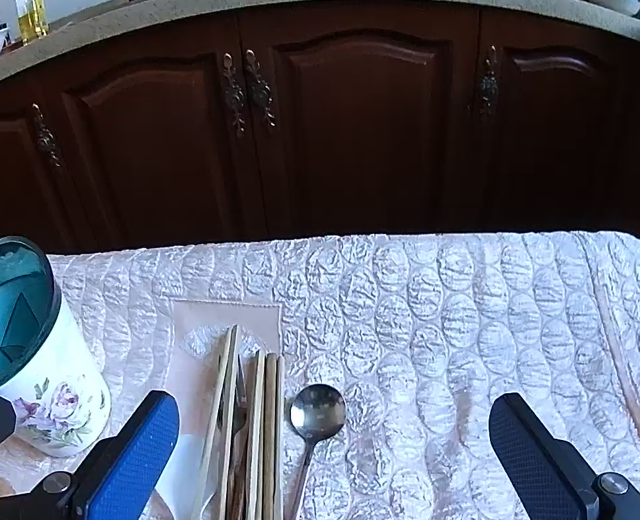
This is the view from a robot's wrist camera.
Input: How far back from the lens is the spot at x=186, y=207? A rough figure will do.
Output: The camera is 79 cm from the spot at x=186, y=207.
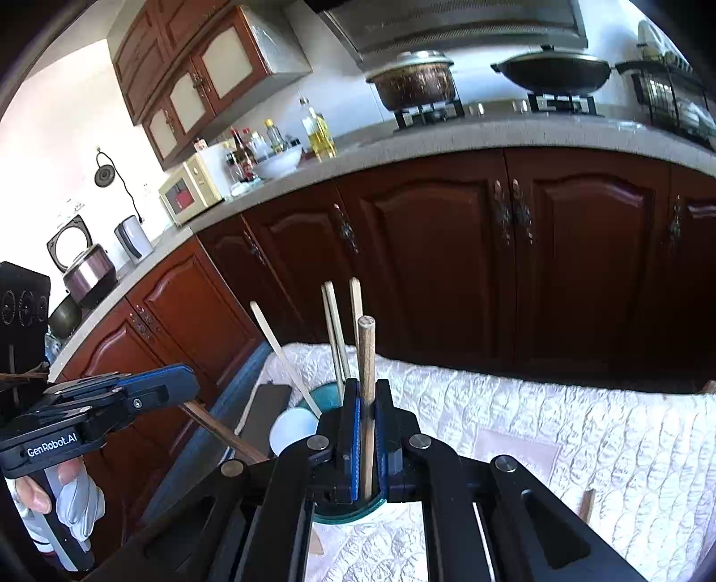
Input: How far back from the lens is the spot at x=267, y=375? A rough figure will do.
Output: The camera is 47 cm from the spot at x=267, y=375.
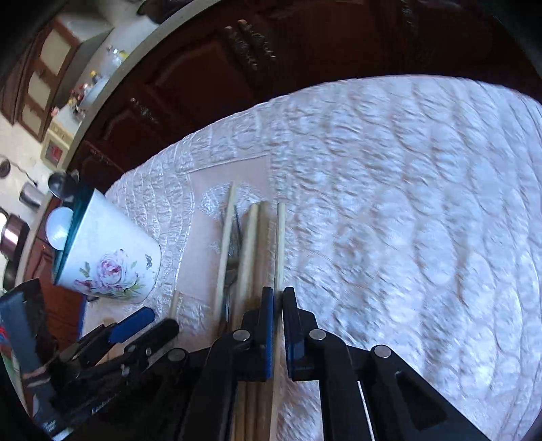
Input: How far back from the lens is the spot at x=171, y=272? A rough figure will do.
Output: The camera is 20 cm from the spot at x=171, y=272.
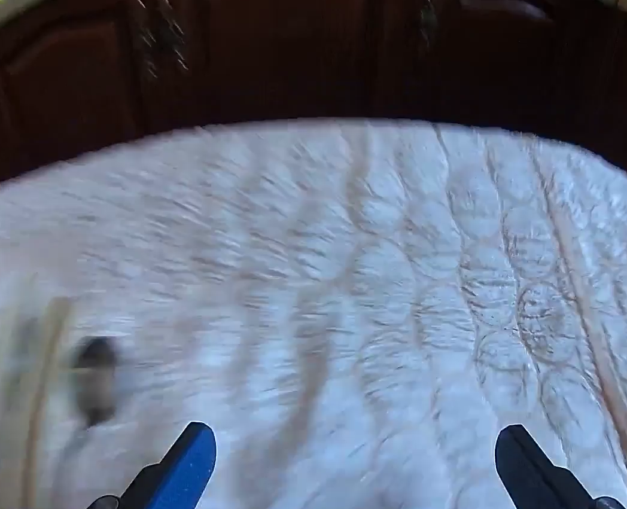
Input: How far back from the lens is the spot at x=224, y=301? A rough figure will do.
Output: The camera is 19 cm from the spot at x=224, y=301.
